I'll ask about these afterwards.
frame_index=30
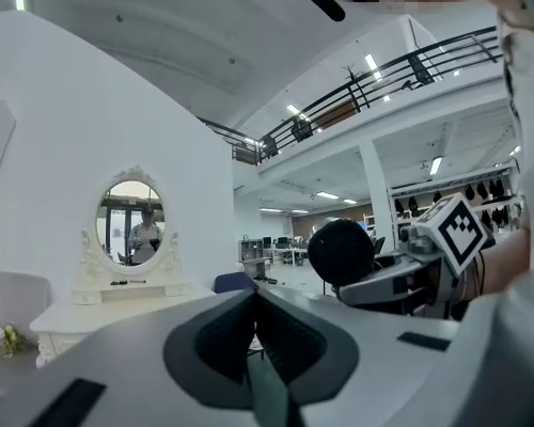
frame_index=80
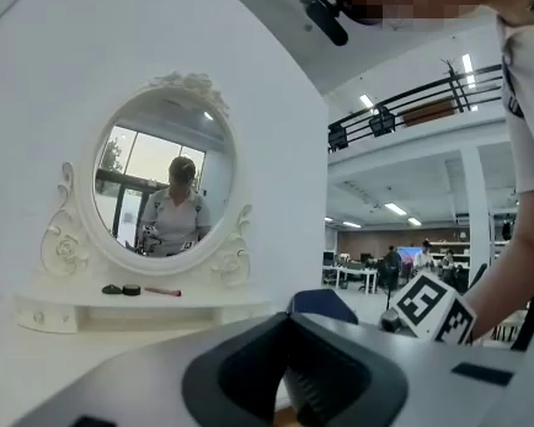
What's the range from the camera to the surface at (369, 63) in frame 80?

2.76 m, roughly.

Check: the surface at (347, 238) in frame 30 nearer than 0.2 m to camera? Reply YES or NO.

YES

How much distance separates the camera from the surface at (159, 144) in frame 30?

Roughly 0.95 m.

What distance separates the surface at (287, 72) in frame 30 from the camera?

3.07 m or so.

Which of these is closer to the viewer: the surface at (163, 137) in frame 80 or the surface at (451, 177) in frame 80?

Going with the surface at (163, 137) in frame 80.

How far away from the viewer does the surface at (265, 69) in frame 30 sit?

3.18 m from the camera.

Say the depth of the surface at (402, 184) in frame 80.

2.95 m.

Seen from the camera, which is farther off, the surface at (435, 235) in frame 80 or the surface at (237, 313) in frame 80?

It's the surface at (435, 235) in frame 80.

